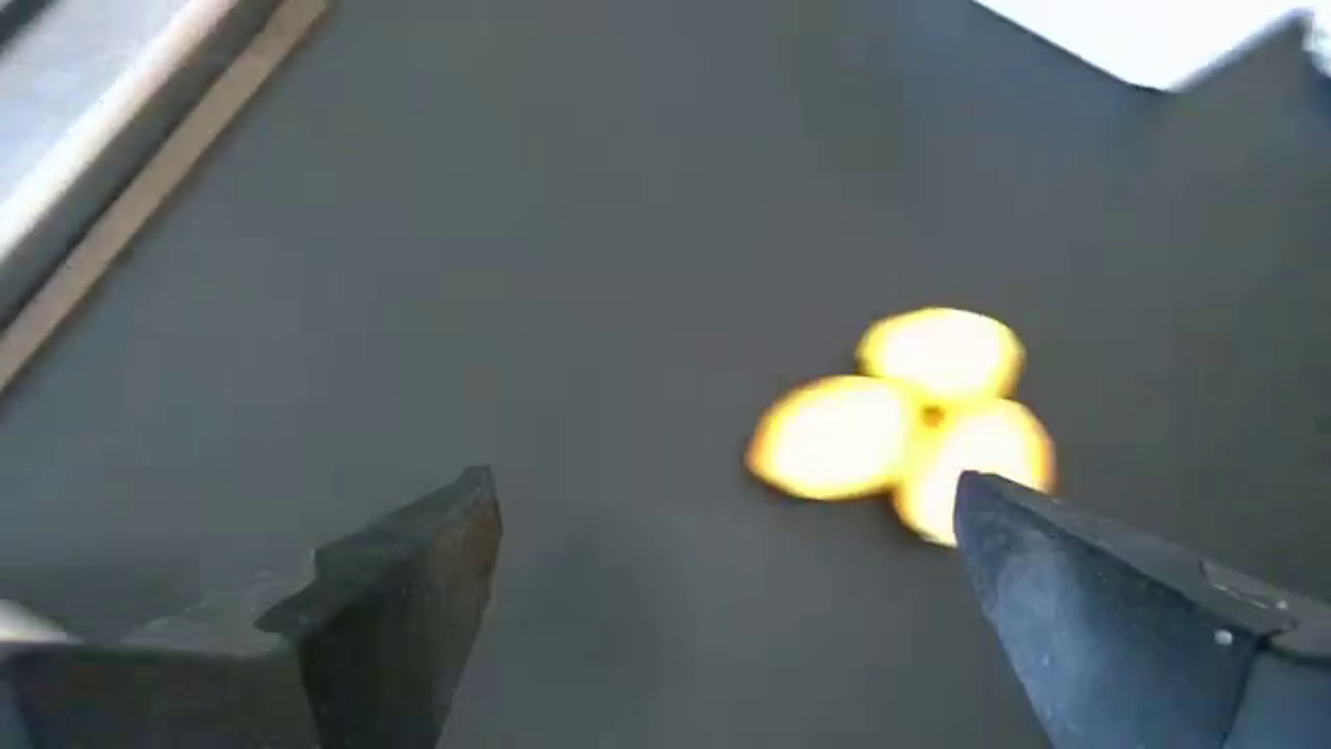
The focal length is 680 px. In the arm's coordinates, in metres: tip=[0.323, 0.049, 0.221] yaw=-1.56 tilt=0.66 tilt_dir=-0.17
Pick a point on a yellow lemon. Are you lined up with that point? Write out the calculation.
Yellow lemon: pixel (834, 435)
Going straight down, the gripper lands at: (631, 559)
Gap right in the picture ≈ 0.093 m
Gap up in the picture ≈ 0.054 m
Picture right, in the arm's axes = (cos(yaw), sin(yaw)) = (cos(-1.56), sin(-1.56)) = (0.011, -1.000)
Picture up, in the arm's axes = (-sin(yaw), cos(yaw)) = (1.000, 0.011)
Move = gap right · picture right + gap up · picture up = 0.093 · (0.011, -1.000) + 0.054 · (1.000, 0.011) = (0.055, -0.092) m
Goal = tip + move = (0.323, 0.049) + (0.055, -0.092) = (0.378, -0.043) m
Distance to move = √(0.055² + (-0.092)²) = 0.107 m
Lined up (within 0.02 m)? 0.107 ≥ 0.02, so no
